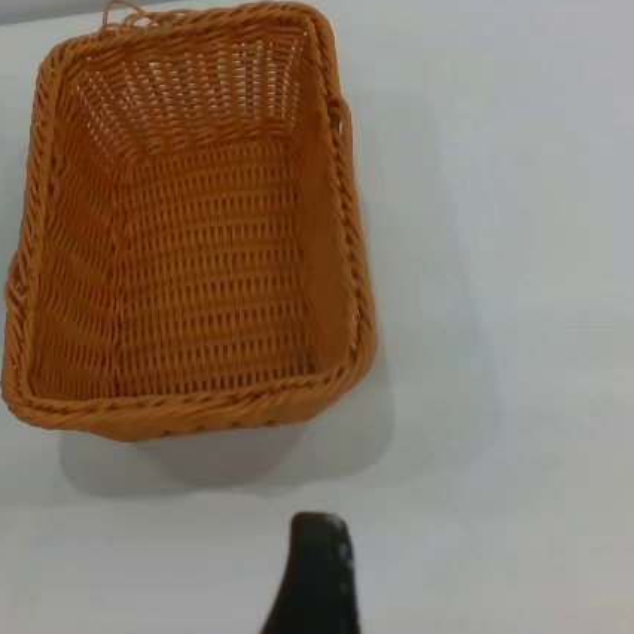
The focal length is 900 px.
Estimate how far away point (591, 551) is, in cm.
46.3
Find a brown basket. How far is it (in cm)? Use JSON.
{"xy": [191, 292], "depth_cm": 58.5}
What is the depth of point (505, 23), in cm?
68.4
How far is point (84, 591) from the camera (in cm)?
49.6
